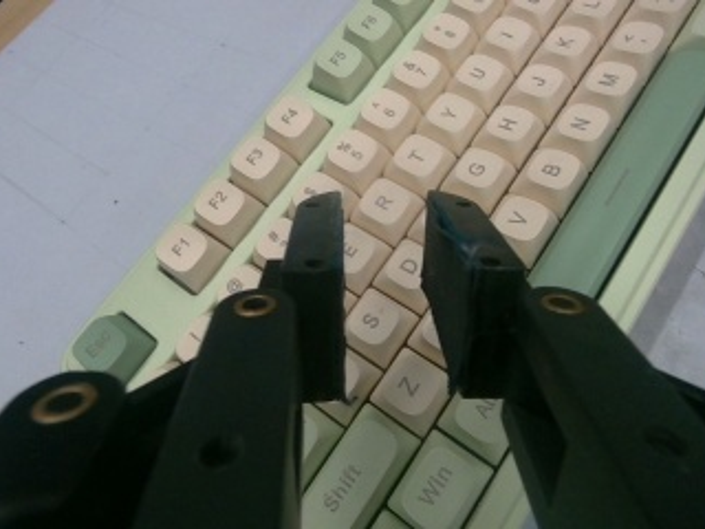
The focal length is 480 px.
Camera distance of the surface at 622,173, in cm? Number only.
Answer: 13.5
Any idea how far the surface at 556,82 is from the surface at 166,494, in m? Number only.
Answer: 0.157
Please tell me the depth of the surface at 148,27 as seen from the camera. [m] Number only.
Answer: 0.274
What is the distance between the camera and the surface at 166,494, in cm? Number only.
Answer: 4.7
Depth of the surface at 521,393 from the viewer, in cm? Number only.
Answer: 8.3
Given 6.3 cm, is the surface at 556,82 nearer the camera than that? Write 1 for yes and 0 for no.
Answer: 0
